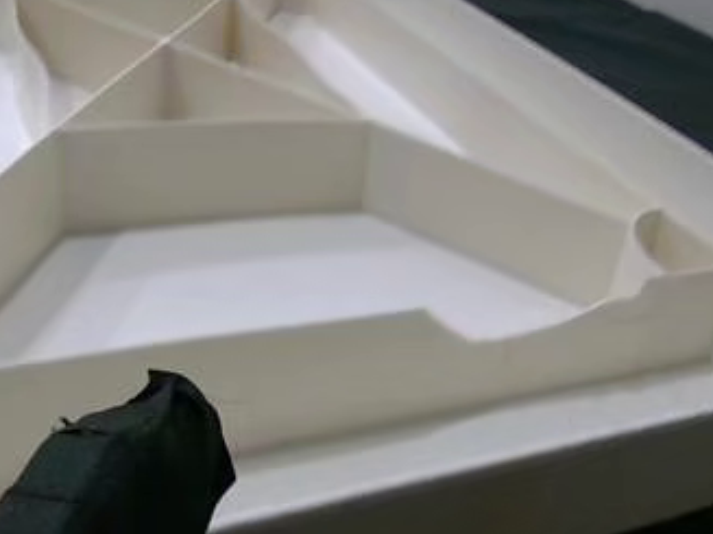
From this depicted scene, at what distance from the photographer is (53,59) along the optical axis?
375mm

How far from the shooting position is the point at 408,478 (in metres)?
0.152

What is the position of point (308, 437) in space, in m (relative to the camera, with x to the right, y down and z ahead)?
(-0.011, 0.039, 0.203)

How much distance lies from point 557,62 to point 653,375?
18.7cm

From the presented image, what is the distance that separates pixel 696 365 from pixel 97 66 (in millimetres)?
254

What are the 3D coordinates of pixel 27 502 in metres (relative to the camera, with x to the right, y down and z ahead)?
(-0.026, 0.019, 0.072)

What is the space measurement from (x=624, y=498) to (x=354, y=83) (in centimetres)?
28.5

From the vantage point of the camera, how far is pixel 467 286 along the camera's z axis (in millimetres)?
284

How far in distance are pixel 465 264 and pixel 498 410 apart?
8.2 centimetres

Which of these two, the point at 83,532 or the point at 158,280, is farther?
the point at 158,280

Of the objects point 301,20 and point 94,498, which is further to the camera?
point 301,20

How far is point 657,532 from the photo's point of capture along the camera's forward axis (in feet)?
0.634

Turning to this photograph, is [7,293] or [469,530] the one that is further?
[7,293]

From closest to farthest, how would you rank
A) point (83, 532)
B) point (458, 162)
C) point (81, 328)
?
1. point (83, 532)
2. point (81, 328)
3. point (458, 162)

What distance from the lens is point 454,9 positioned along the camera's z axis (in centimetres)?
45.6

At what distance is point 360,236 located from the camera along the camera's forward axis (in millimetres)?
304

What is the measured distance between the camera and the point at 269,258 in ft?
0.936

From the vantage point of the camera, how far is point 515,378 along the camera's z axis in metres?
0.219

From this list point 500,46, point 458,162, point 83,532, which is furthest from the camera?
point 500,46

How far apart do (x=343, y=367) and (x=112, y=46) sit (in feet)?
0.706

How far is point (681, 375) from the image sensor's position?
0.245 m

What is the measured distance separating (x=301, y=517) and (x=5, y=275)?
13.3 cm

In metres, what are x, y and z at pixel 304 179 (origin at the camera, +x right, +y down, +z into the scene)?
(-0.017, -0.029, 0.309)
